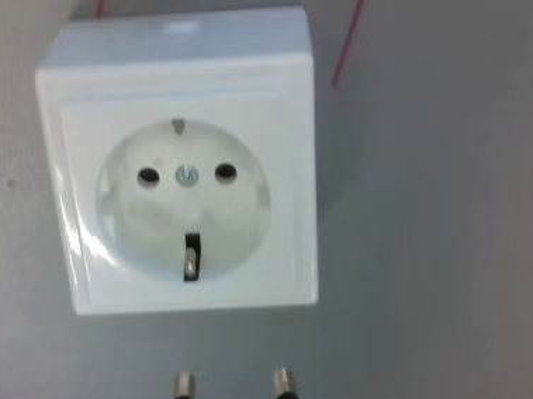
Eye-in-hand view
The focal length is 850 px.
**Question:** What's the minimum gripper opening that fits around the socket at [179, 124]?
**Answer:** About 5.9 centimetres across.

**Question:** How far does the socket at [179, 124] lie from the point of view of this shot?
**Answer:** About 18.8 centimetres from the camera.

